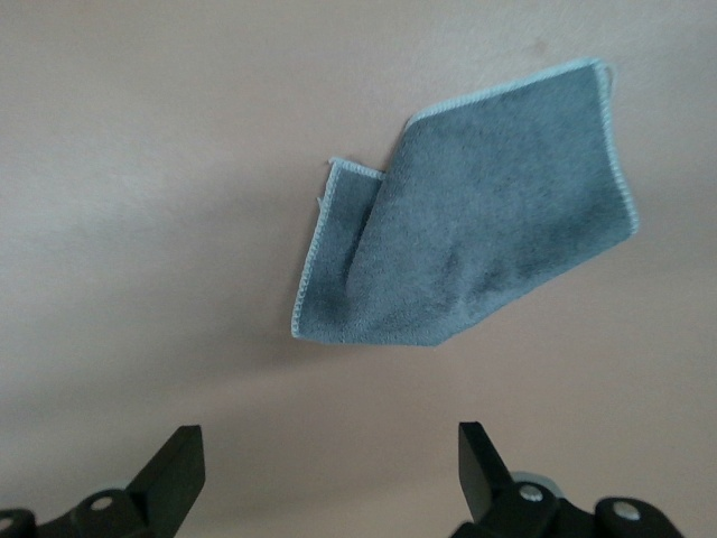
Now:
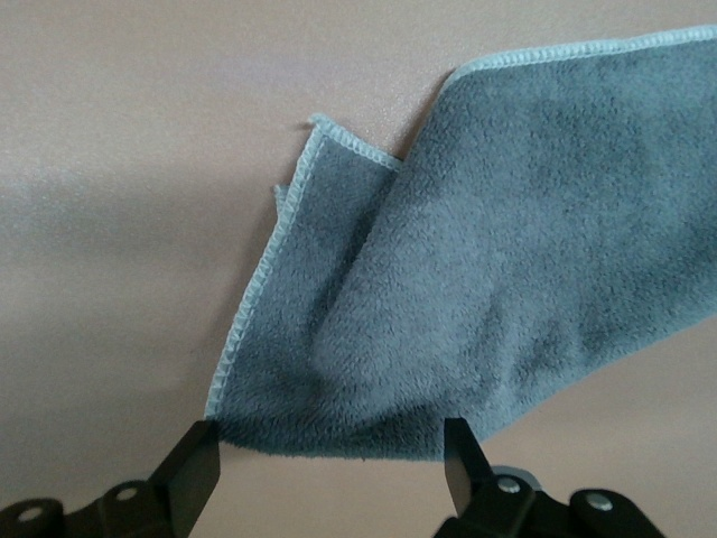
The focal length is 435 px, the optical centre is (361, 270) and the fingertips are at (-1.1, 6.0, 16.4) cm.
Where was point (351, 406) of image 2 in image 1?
[365, 313]
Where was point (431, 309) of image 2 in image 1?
[408, 258]
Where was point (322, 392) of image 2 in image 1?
[350, 307]
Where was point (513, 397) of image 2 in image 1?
[471, 308]
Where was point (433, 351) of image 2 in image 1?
[413, 282]
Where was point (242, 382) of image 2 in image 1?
[309, 306]
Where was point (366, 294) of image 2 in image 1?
[367, 253]
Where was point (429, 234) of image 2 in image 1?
[400, 217]
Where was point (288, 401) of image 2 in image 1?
[334, 314]
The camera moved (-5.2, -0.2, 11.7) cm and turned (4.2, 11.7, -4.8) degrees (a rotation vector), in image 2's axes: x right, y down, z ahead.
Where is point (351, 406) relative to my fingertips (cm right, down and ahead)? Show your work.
Same point in image 1: (365, 313)
Lens distortion: small
With the camera's turn undone = (365, 313) rotated by (-4.2, -11.7, 4.8) degrees = (270, 343)
Shift in x = 270 − 351 = -81 px
Pixels from centre = 270 − 361 = -91 px
Depth = (focal length × move right − pixels from centre × move ahead) ÷ shift = (435 × (-5.2) − (-91) × 11.7) ÷ (-81) = (-2262 − (-1064.7)) ÷ (-81) = -1197.3 ÷ (-81) = 14.8 cm
Right of the camera = (x − centre x) × depth ÷ focal length = (351 − 361) × 14.8 ÷ 435 = -0.3 cm
Down from the camera = (y − centre y) × depth ÷ focal length = (406 − 270) × 14.8 ÷ 435 = 4.6 cm
From the fingertips = (right, down, depth) − fingertips = (-0.3, 4.6, 14.8) − (-1.1, 6.0, 16.4) = (0.8, -1.4, -1.6) cm
Would closing now pinch that exact spot? maybe
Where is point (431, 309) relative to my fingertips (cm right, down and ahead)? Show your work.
Same point in image 1: (408, 258)
Lens distortion: small
With the camera's turn undone = (408, 258) rotated by (-4.2, -11.7, 4.8) degrees = (318, 290)
Shift in x = 318 − 431 = -113 px
Pixels from centre = 318 − 361 = -43 px
Depth = (focal length × move right − pixels from centre × move ahead) ÷ shift = (435 × (-5.2) − (-43) × 11.7) ÷ (-113) = (-2262 − (-503.1)) ÷ (-113) = -1758.9 ÷ (-113) = 15.6 cm
Right of the camera = (x − centre x) × depth ÷ focal length = (431 − 361) × 15.6 ÷ 435 = 2.5 cm
Down from the camera = (y − centre y) × depth ÷ focal length = (309 − 270) × 15.6 ÷ 435 = 1.4 cm
From the fingertips = (right, down, depth) − fingertips = (2.5, 1.4, 15.6) − (-1.1, 6.0, 16.4) = (3.6, -4.6, -0.8) cm
Would closing now pinch that exact spot? no
